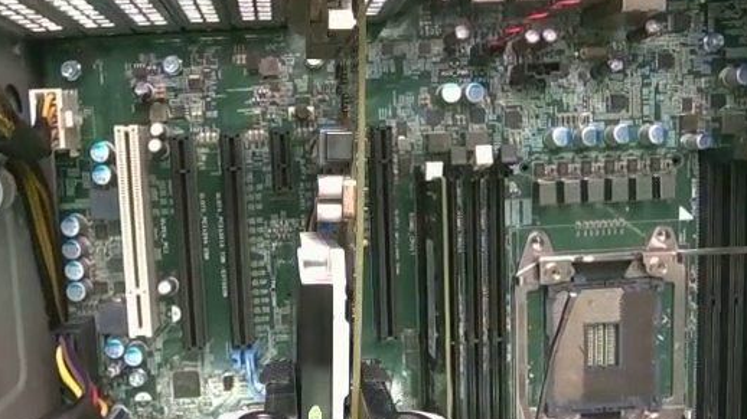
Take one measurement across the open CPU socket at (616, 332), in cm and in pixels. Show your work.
Real span: about 7.6 cm
Endpoints: (516, 336), (683, 331)
Span in pixels = sqrt((683 - 516)^2 + (336 - 331)^2) = 167 px
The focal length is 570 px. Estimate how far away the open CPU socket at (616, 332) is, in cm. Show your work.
Depth = focal length * real span / span in pixels = 570 * 7.6 / 167 = 25.9 cm
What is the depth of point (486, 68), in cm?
23.8
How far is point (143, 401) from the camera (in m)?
0.25
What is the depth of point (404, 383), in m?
0.25
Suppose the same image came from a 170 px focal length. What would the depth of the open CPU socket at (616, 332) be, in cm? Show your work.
Depth = focal length * real span / span in pixels = 170 * 7.6 / 167 = 7.7 cm
